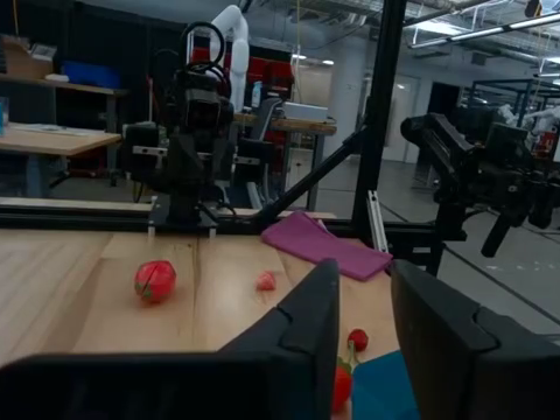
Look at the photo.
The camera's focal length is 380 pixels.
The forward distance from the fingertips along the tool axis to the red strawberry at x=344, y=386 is 17.2 centimetres.
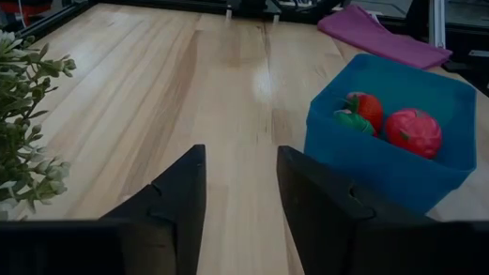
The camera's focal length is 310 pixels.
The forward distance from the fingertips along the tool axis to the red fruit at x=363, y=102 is 19.1 centimetres.
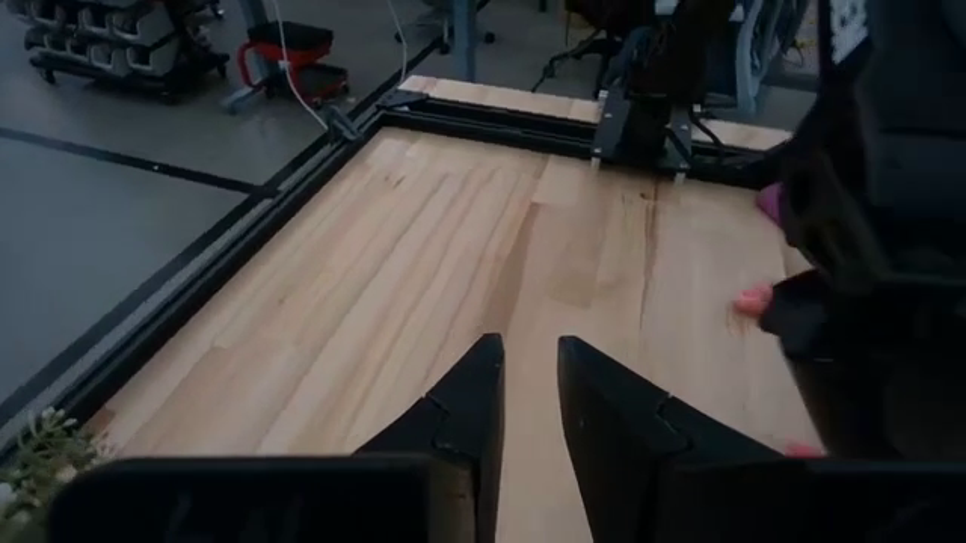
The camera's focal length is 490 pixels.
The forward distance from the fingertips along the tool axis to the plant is 4.2 centimetres.
